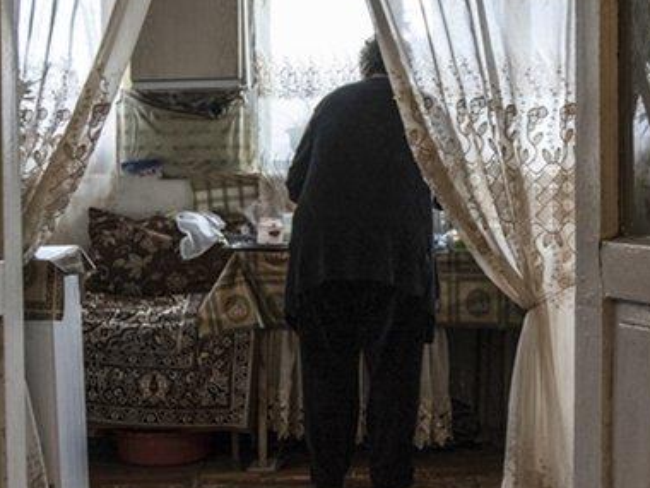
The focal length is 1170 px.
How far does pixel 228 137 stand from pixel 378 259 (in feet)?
6.41

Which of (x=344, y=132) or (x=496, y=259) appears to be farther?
(x=344, y=132)

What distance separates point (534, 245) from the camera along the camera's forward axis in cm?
302

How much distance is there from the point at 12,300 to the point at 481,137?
1.26 metres

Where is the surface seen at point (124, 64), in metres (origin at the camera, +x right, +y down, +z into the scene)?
(-0.53, -0.48, 3.14)

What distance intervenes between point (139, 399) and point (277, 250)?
832 mm

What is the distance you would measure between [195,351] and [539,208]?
2088mm

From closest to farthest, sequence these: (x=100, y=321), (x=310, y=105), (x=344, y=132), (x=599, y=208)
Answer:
(x=599, y=208)
(x=344, y=132)
(x=100, y=321)
(x=310, y=105)

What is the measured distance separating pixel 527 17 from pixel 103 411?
259cm

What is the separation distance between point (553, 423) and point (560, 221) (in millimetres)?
524

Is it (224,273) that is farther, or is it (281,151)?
(281,151)

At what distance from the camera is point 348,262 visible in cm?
397

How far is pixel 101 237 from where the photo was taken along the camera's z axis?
5417 millimetres

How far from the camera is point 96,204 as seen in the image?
563 centimetres

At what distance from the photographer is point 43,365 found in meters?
3.02

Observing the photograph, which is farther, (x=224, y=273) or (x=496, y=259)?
(x=224, y=273)

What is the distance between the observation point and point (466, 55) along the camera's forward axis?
10.1 ft

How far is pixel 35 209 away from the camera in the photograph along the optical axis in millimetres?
2963

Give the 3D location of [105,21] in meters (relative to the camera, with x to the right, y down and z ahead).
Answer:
(-0.57, -0.58, 3.09)

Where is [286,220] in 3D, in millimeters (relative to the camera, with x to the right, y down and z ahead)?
(-180, -112, 5519)

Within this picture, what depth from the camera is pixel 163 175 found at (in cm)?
572

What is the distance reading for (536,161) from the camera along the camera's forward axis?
9.94 ft

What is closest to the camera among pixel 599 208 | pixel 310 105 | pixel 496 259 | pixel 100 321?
pixel 599 208
